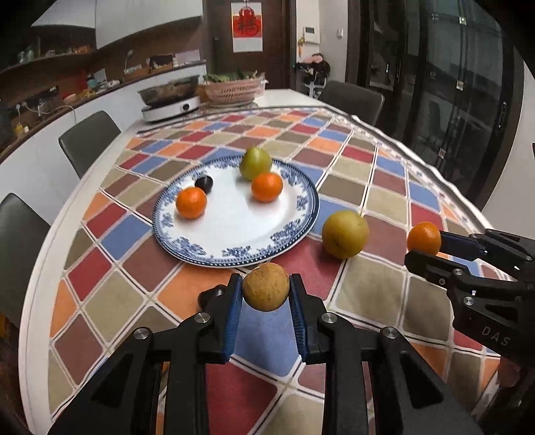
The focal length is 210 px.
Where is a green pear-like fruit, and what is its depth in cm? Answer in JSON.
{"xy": [255, 163], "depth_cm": 27.6}
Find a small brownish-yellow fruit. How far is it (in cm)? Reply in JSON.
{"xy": [266, 291], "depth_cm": 10.4}
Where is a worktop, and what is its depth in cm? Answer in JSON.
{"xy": [368, 187], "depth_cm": 29.8}
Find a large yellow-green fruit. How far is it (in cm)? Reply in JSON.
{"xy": [345, 235], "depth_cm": 17.9}
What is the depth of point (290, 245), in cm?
20.3
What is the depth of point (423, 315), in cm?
15.0
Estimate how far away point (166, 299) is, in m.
0.176
